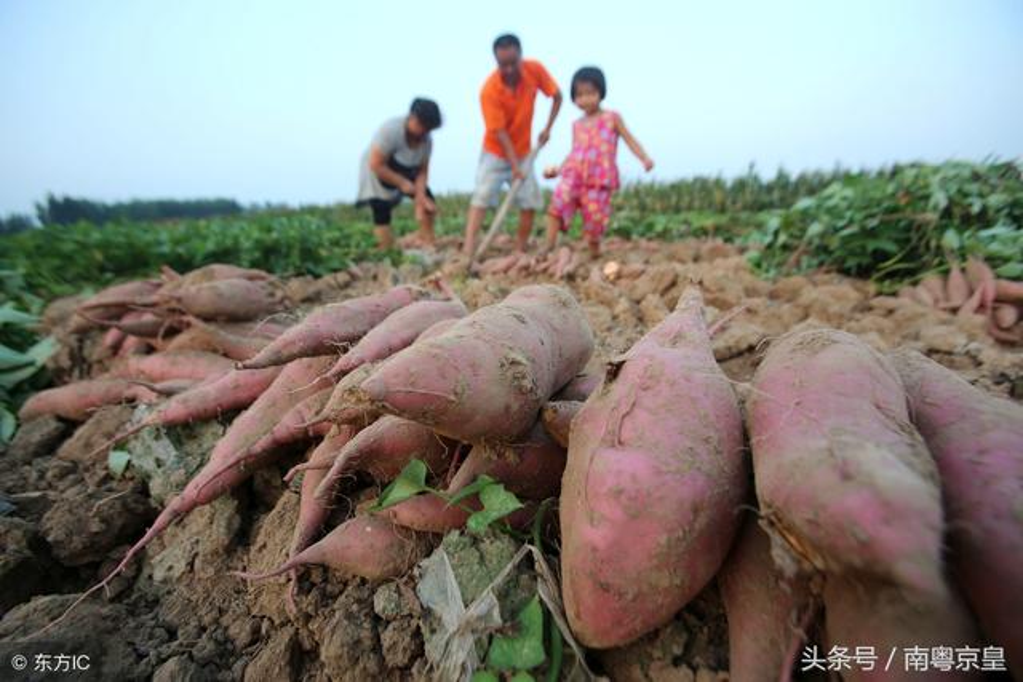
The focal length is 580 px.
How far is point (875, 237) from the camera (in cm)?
238.3
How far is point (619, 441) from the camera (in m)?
1.069
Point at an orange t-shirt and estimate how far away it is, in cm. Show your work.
Location: (513, 107)
Endpoints: (491, 152), (536, 61)
Apparent size = √((536 − 491)² + (152 − 61)²) = 102 px
Physical size ≈ 60.4 cm
Distance = focal length × physical size / apparent size = 580 × 60.4 / 102 = 343.5 cm
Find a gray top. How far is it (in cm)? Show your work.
Location: (390, 150)
Endpoints: (360, 200), (406, 117)
Apparent size = √((406 − 360)² + (200 − 117)²) = 95 px
Physical size ≈ 61.3 cm
Distance = focal length × physical size / apparent size = 580 × 61.3 / 95 = 374.3 cm
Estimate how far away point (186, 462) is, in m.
1.509
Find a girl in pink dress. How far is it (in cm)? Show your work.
Location: (590, 163)
Endpoints: (590, 251), (603, 72)
Apparent size = √((603 − 590)² + (251 − 72)²) = 179 px
Physical size ≈ 101.4 cm
Distance = focal length × physical size / apparent size = 580 × 101.4 / 179 = 328.6 cm
